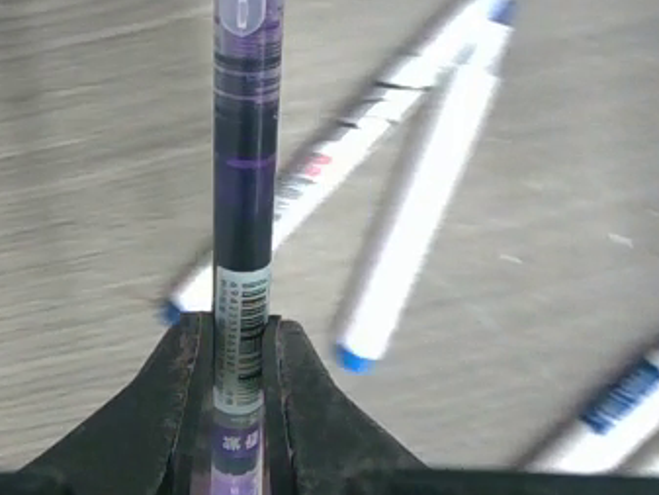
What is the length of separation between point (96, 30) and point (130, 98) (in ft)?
0.07

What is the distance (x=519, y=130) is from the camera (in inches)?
9.73

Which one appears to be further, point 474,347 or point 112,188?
point 474,347

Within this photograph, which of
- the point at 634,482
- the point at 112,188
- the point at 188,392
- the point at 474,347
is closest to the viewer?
the point at 634,482

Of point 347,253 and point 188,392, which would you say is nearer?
point 188,392

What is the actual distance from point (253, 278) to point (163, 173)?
111 mm

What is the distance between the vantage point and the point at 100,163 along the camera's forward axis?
229 mm

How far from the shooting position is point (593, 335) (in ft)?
0.89

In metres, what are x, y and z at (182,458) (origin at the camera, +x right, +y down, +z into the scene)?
(-0.016, 0.022, 0.089)

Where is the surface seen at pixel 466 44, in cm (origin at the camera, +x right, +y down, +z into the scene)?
(3.6, -5.5, 23.2)

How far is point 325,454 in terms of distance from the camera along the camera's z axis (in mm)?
86

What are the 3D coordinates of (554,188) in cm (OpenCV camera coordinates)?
(6.5, -1.7, 25.4)

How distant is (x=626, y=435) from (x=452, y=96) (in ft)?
0.39

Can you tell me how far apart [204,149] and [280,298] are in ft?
0.16

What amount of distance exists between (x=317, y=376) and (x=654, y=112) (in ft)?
0.58

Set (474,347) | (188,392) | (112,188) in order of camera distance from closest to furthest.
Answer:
(188,392) < (112,188) < (474,347)

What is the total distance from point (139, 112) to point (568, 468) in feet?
0.56

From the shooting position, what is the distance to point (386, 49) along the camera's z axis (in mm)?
234

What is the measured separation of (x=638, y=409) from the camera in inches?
10.50

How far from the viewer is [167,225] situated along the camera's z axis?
23.7cm

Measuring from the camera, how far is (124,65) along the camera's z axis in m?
0.22

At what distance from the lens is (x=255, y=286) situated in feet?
0.43

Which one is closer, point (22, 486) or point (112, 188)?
point (22, 486)
